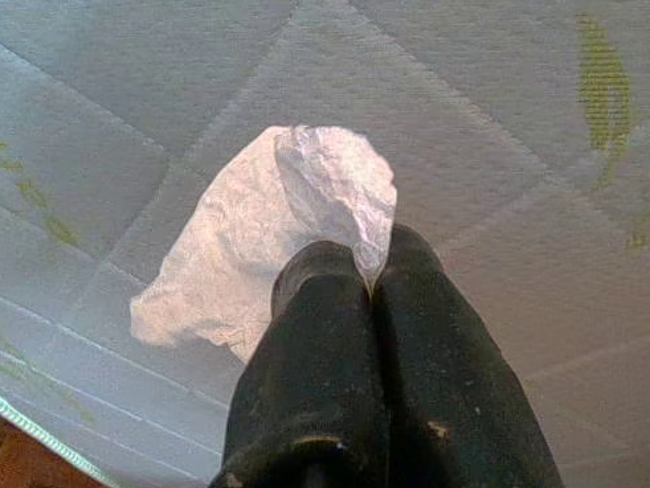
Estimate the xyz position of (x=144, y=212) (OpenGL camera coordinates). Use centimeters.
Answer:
(-7.9, 1.4, -23.8)

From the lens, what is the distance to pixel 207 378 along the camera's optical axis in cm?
37.4

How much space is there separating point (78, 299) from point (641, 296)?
0.298m

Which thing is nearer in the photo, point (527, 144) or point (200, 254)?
point (200, 254)

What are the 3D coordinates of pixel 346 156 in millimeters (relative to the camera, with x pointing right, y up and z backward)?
(4, 17, -105)

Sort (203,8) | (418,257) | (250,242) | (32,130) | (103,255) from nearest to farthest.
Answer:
1. (418,257)
2. (250,242)
3. (203,8)
4. (32,130)
5. (103,255)

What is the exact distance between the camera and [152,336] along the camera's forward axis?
0.378ft

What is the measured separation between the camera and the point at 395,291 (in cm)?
7.1

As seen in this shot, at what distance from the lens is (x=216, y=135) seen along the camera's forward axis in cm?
19.2

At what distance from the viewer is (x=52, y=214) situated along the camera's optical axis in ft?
0.852

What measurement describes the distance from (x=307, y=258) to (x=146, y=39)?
4.72 inches

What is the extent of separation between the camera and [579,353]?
24.1 cm

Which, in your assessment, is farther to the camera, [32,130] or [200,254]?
[32,130]

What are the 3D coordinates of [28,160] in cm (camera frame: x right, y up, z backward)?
(-12.5, 3.5, -23.1)

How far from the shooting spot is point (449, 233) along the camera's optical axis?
0.203 meters

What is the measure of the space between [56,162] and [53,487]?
0.874 m

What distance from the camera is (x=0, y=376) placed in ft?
1.676

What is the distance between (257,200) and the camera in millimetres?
118

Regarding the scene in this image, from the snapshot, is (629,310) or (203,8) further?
(629,310)

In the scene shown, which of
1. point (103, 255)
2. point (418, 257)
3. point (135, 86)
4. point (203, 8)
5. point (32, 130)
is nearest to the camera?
point (418, 257)

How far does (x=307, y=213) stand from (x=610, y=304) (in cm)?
16.3

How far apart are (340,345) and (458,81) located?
11.6 cm

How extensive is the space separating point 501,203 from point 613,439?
0.199m
